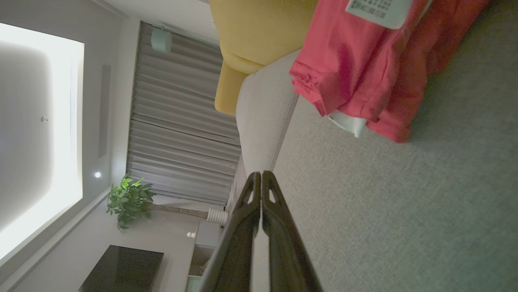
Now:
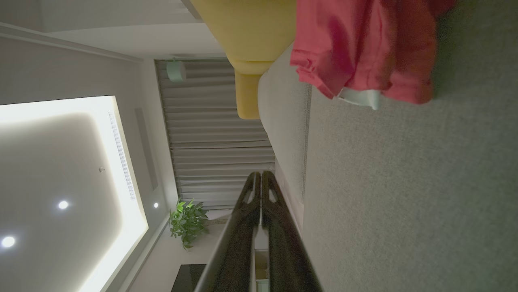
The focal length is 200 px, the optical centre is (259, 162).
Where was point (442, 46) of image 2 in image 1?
[424, 100]
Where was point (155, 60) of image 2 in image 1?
[142, 21]
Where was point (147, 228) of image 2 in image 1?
[81, 197]
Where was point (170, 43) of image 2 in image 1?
[163, 10]
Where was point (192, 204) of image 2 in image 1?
[140, 184]
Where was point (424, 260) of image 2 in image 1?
[364, 278]
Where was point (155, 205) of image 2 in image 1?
[97, 174]
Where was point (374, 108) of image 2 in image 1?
[356, 135]
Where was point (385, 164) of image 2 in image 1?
[350, 187]
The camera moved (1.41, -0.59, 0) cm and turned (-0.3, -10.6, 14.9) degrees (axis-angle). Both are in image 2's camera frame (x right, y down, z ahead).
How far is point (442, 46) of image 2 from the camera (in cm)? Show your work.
Same point in image 1: (424, 100)
Lens distortion: too large to triangulate
Estimated depth ≈ 11.3 cm
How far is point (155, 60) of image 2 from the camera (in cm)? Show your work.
Same point in image 1: (142, 21)
Lens distortion: small
Without the rotation = (142, 21) rotated by (0.3, 10.6, -14.9) degrees = (158, 60)
Shift in x = 158 - 155 = 3 px, too small to triangulate
Estimated depth ≈ 333.9 cm
